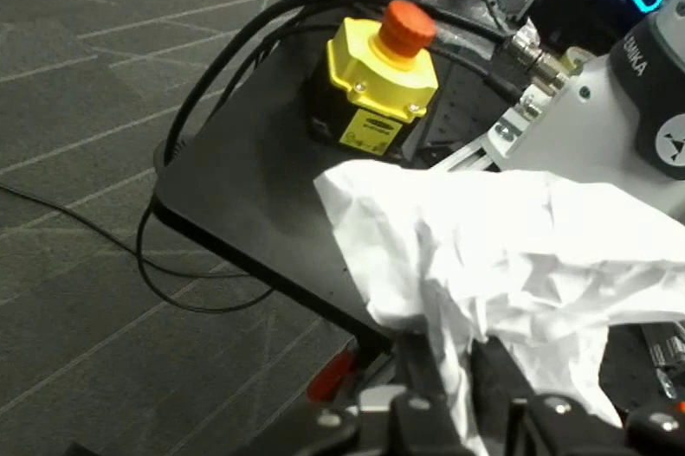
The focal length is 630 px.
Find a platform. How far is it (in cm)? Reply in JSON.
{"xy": [264, 216], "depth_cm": 41.6}
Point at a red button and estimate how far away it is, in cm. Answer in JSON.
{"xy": [406, 26], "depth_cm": 43.7}
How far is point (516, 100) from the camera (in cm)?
59.3
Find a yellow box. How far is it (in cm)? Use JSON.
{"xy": [384, 86], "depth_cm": 45.5}
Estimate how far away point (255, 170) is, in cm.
43.7
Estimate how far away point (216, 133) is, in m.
0.442
